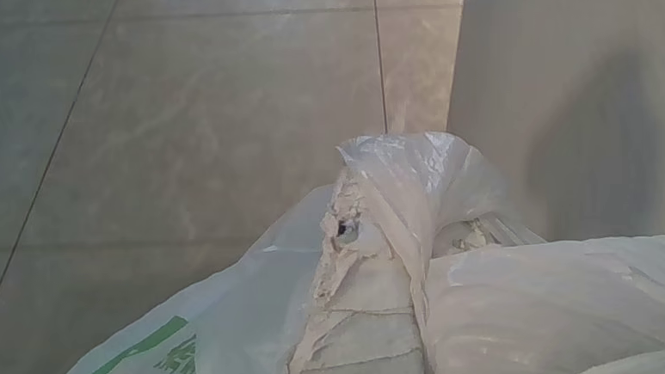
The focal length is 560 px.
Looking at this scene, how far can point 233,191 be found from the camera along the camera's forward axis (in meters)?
0.939

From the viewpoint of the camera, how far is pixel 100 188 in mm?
959

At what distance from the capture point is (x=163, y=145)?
1.016 m

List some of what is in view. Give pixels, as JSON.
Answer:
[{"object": "trash bag", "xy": [577, 310]}]

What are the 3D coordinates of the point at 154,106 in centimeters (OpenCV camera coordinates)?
(-34.1, -15.5, 108.0)

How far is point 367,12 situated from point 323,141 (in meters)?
0.398

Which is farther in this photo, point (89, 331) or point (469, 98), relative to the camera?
point (89, 331)

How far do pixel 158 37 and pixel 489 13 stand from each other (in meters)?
0.920

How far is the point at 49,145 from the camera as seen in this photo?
103.1 centimetres

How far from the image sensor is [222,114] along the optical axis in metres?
1.056

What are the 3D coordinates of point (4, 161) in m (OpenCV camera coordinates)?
(-0.587, -0.046, 1.012)

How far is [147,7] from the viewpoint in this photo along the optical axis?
4.240ft

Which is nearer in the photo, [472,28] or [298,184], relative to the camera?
[472,28]

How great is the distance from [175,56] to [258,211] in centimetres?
45.7

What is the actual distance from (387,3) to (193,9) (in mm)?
443

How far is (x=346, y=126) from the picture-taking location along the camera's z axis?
40.05 inches

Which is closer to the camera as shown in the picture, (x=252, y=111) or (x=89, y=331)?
(x=89, y=331)

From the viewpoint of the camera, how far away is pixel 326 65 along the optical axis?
44.53 inches
